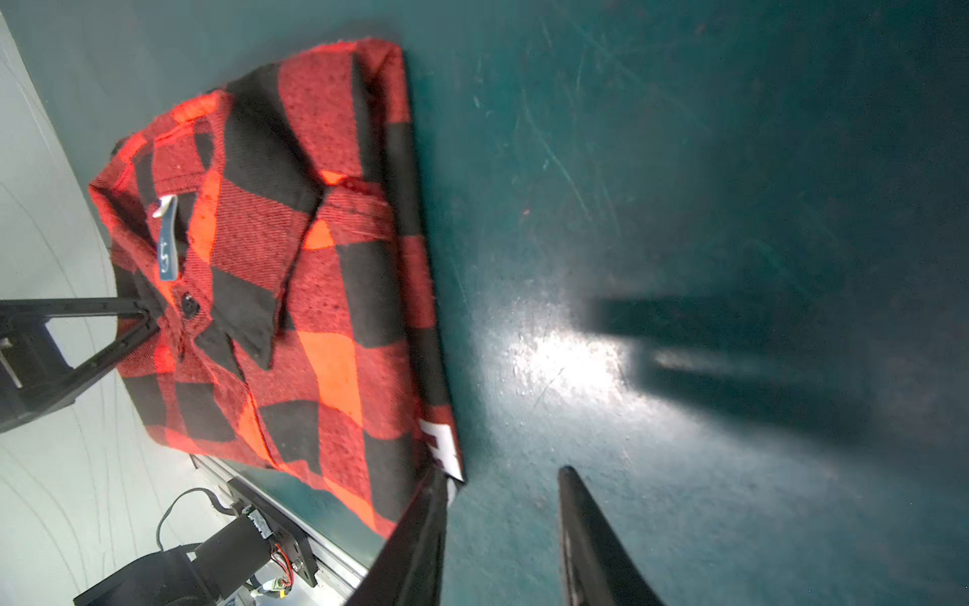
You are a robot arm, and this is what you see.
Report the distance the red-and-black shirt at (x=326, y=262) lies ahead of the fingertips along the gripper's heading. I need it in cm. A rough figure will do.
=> 7
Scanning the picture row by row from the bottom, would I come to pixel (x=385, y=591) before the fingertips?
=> yes
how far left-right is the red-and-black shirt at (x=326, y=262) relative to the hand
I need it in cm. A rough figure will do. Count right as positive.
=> -7
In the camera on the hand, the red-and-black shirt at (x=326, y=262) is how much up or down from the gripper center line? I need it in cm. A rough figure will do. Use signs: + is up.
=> 4
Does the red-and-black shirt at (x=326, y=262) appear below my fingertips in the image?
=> no
